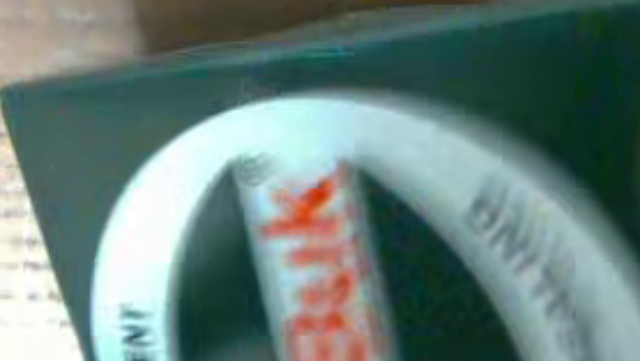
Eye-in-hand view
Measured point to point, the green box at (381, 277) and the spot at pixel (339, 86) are 2 centimeters apart.
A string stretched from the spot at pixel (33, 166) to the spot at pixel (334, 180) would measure 3 centimeters.
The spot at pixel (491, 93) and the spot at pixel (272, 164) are 2 centimeters apart.
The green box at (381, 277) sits 7 centimeters from the camera.
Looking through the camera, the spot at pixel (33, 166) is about 8 centimeters away.
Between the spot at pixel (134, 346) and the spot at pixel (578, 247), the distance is 5 centimeters.
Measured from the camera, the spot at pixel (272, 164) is 7 centimeters away.
